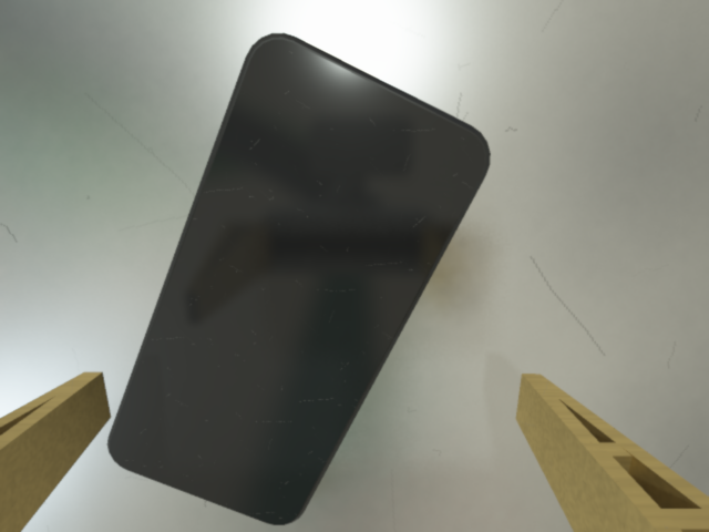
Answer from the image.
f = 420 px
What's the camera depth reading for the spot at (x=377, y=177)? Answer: about 11.5 centimeters
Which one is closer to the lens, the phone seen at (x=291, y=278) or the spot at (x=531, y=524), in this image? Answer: the phone seen at (x=291, y=278)
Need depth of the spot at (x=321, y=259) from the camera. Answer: about 12.2 centimeters
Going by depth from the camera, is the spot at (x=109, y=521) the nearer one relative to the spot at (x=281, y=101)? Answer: no
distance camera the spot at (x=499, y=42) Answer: about 11.4 centimeters
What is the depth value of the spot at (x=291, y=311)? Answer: about 12.6 centimeters
